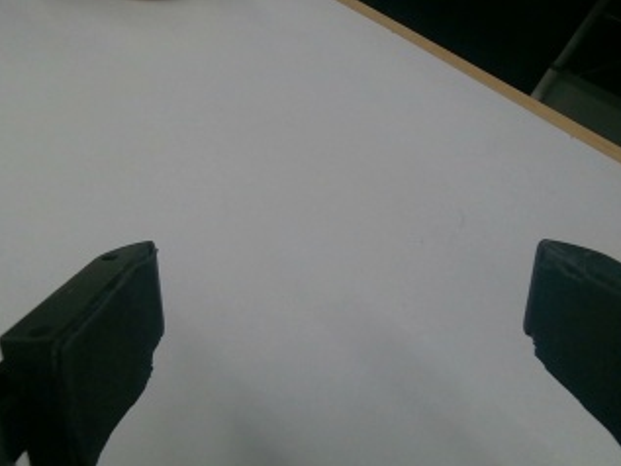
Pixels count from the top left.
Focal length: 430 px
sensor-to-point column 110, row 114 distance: 230 mm
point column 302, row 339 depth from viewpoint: 168 mm
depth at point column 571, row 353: 82 mm
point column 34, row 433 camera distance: 61 mm
